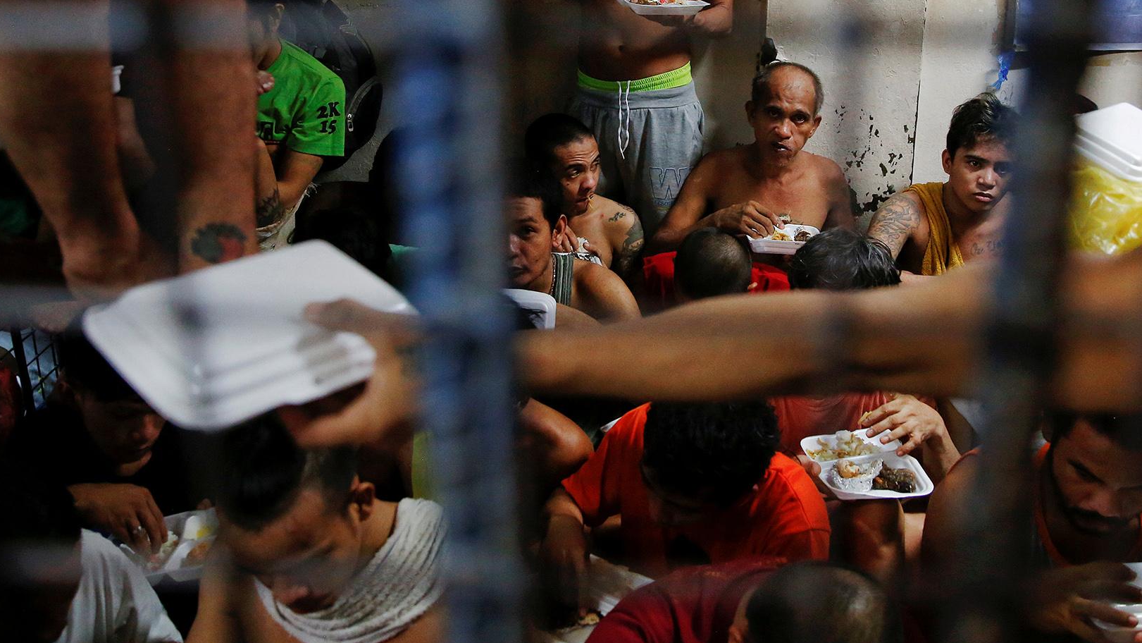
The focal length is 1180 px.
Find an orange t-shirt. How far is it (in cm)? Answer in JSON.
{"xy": [709, 538], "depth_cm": 185.3}
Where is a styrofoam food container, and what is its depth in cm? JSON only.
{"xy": [240, 335], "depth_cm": 95.6}
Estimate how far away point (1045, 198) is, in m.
0.73
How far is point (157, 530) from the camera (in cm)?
165.7
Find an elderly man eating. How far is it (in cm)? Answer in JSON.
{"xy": [766, 168], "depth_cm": 255.6}
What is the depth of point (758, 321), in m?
0.82
